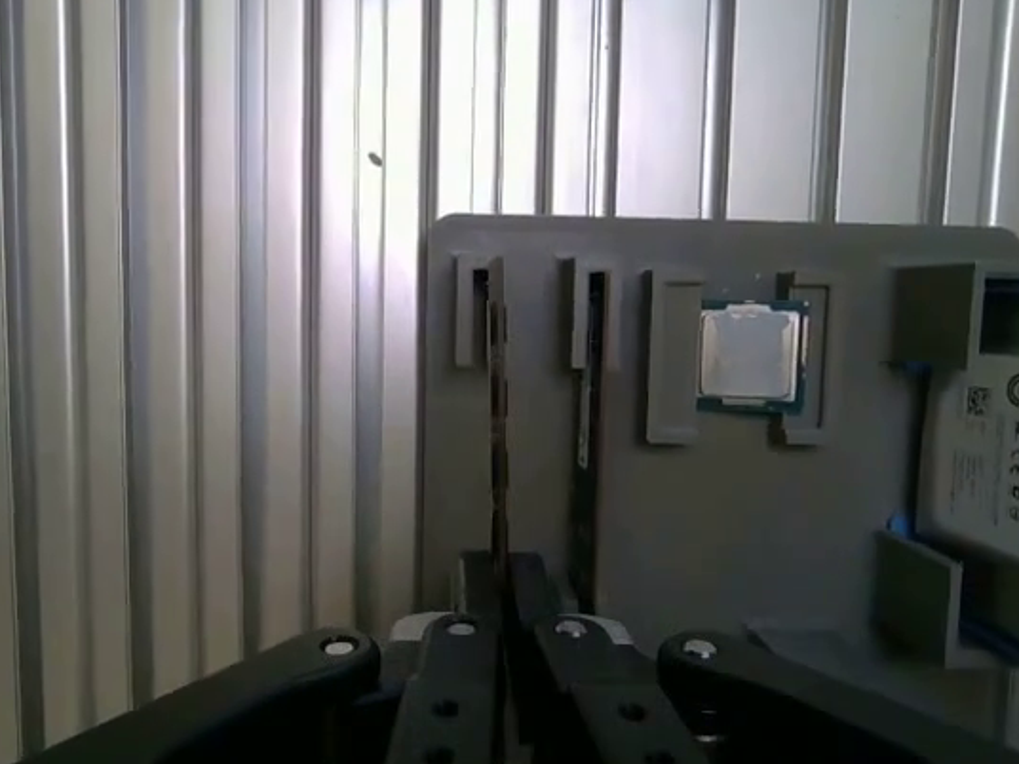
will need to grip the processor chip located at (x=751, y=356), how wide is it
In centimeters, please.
roughly 3 centimeters
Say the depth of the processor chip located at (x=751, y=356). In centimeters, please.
roughly 25 centimeters
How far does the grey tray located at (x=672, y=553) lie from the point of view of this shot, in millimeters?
roughly 262 millimeters
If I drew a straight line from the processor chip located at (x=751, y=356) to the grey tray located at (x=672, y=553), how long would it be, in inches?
roughly 3 inches
